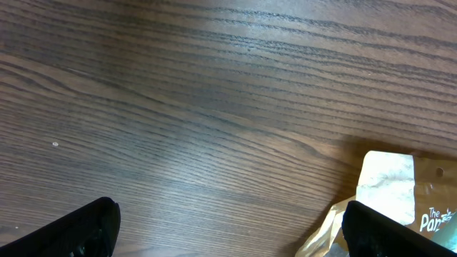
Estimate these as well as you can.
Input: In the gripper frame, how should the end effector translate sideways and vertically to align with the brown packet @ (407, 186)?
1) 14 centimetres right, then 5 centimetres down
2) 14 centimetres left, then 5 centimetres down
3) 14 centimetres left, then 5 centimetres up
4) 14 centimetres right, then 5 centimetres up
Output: 1
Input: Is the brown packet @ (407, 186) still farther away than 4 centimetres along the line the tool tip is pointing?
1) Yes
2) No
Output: 1
